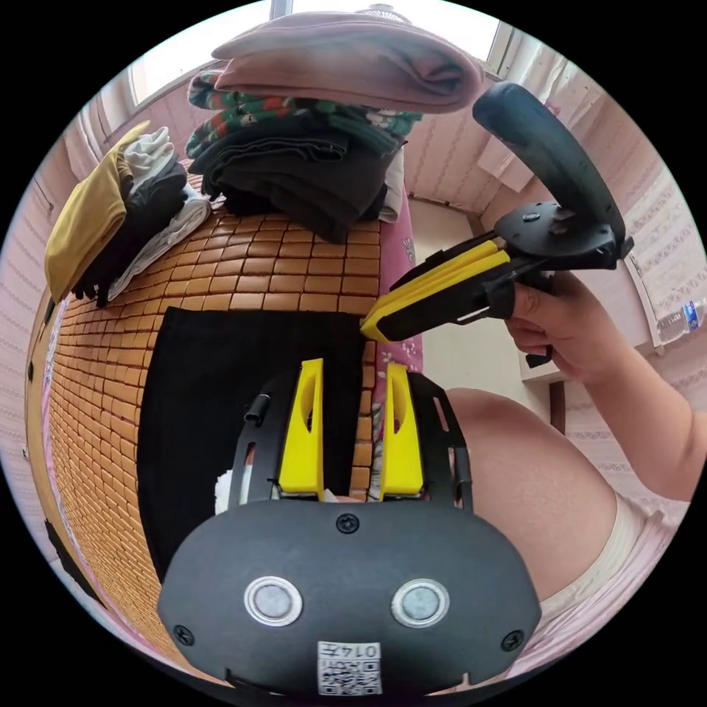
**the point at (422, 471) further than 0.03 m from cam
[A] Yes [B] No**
A

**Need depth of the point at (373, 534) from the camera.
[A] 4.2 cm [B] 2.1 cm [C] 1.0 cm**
A

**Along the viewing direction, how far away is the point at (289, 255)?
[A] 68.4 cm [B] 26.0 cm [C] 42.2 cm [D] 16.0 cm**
B

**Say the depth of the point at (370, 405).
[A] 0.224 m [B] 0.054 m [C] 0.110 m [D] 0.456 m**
A

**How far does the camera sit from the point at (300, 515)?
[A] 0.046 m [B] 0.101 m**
A

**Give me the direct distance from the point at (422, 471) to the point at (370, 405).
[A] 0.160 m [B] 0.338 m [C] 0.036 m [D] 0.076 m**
A

